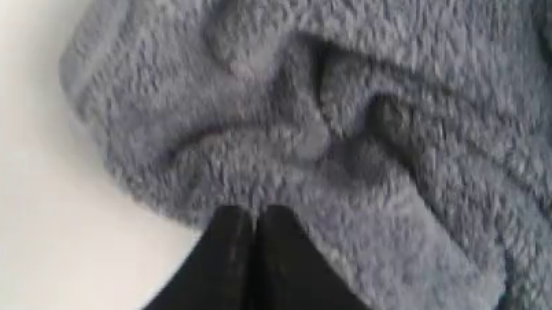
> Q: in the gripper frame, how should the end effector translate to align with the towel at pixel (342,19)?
Right by 0.9 in and up by 1.4 in
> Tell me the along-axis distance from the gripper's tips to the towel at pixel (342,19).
2.4 in
